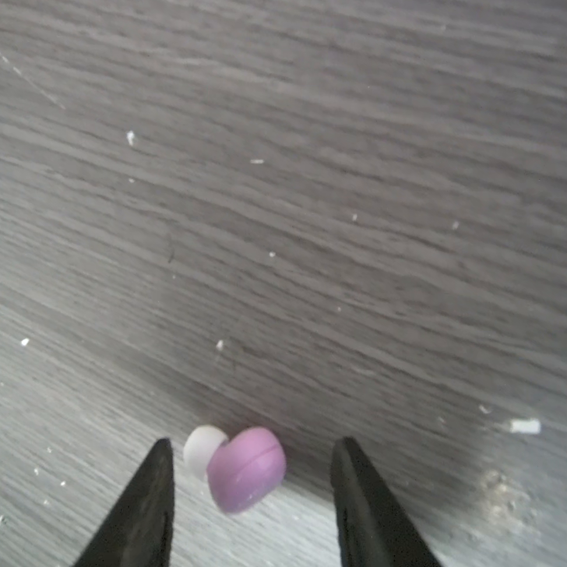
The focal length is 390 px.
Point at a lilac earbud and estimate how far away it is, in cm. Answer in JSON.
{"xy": [245, 471], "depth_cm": 9.4}
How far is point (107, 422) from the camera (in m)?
0.121
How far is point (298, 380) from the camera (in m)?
0.101
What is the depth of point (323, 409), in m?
0.100
